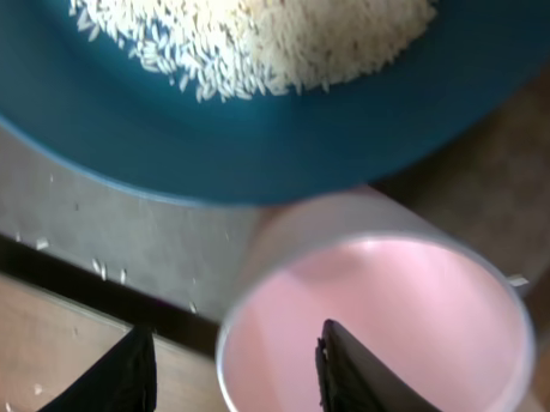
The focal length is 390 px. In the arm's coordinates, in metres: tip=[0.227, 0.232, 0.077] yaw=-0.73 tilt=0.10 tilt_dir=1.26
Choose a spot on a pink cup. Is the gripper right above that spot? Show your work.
Pink cup: pixel (351, 264)
Going straight down, the gripper lands at: (238, 226)
Error right in the image ≈ 0.050 m
Error up in the image ≈ -0.014 m
Image right, in the arm's axes = (cos(yaw), sin(yaw)) = (cos(-0.73), sin(-0.73)) = (0.745, -0.667)
Image up, in the arm's axes = (-sin(yaw), cos(yaw)) = (0.667, 0.745)
Move = error right * image right + error up * image up = 0.050 * (0.745, -0.667) + (-0.014) * (0.667, 0.745) = (0.028, -0.044) m
Goal = tip + move = (0.227, 0.232) + (0.028, -0.044) = (0.255, 0.188) m
Distance to move = sqrt(0.028^2 + (-0.044)^2) = 0.052 m
Lined up (within 0.02 m)? 0.052 >= 0.02, so no
